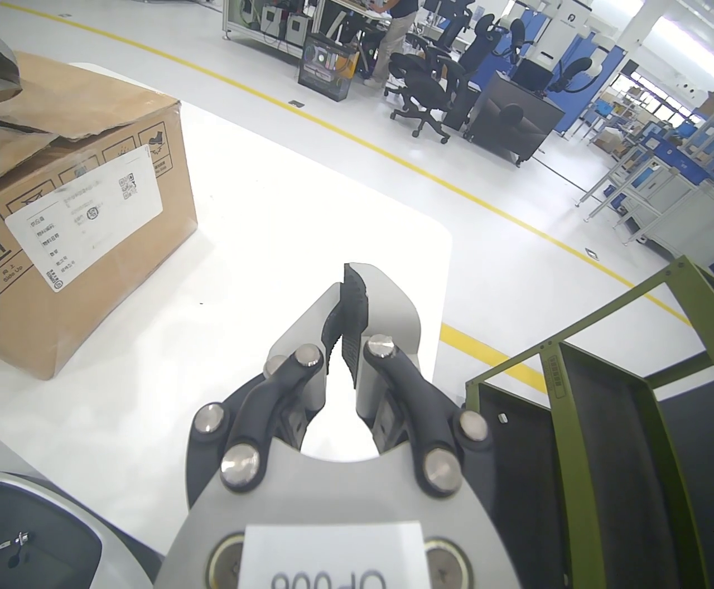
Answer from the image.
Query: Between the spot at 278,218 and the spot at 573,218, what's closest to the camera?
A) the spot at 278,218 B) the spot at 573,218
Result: A
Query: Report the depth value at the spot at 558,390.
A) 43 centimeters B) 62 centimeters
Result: B
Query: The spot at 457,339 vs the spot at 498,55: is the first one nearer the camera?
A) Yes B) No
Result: A
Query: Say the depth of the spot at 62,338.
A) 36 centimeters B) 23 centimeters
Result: B
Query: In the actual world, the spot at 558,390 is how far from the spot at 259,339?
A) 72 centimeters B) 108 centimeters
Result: A
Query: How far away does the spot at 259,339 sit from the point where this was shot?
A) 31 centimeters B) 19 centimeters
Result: A
